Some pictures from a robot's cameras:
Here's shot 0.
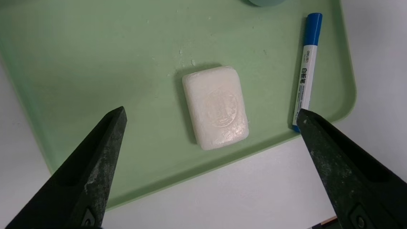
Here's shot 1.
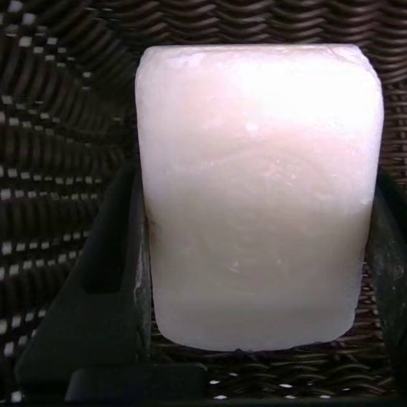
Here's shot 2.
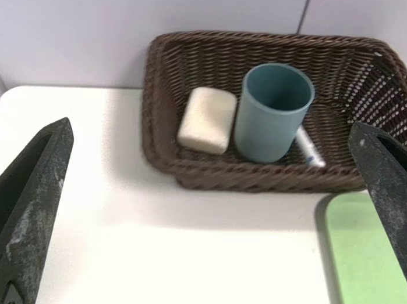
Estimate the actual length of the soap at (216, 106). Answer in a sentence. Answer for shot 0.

The estimated length of the soap at (216, 106) is 86 millimetres.

